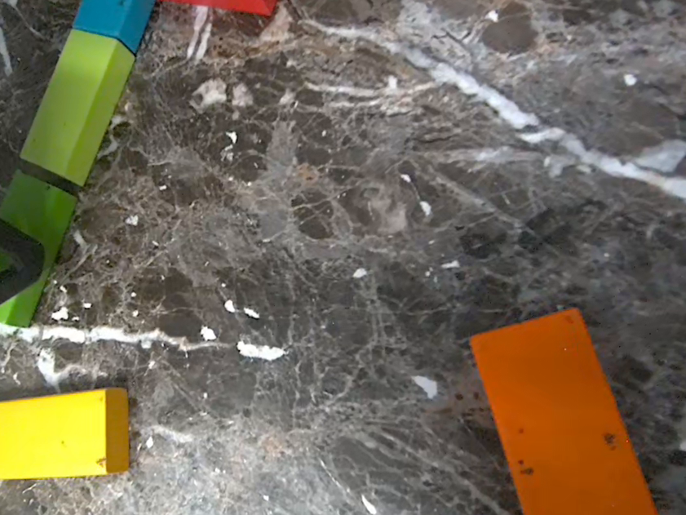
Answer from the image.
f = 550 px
1. Given the long orange block seen at (x=575, y=461) and the spot at pixel (x=617, y=65), return the one farther from the camera. Tell me briefly.
The spot at pixel (x=617, y=65).
2. What's the camera's distance to the spot at pixel (x=557, y=82)? Roughly is fine. Answer in a sentence.
It's about 19 cm away.
3. Depth estimate for the longer yellow block seen at (x=31, y=435), please. Roughly is fine. Tell me briefly.
Looks like 19 cm.
4. Between the spot at pixel (x=660, y=289) and the spot at pixel (x=110, y=342), which is further from where the shot was taken? Answer in a sentence.
It's the spot at pixel (x=110, y=342).
